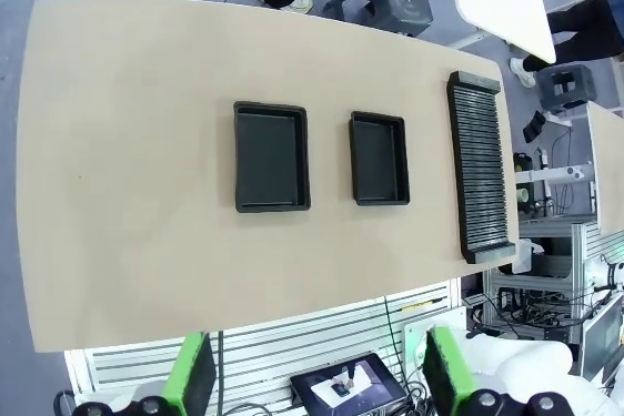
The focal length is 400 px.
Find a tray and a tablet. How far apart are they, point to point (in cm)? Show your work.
Tray: at (270, 132), depth ≈ 71.4 cm
Tablet: at (336, 393), depth ≈ 84.9 cm
Offset across the image ≈ 56.8 cm
Depth offset = 84.9 − 71.4 = 13.5 cm
Distance = √(offset across the image² + depth offset²) = √(56.8² + 13.5²) = 58.4 cm
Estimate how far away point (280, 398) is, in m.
0.859
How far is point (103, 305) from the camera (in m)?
0.565
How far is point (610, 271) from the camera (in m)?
1.516
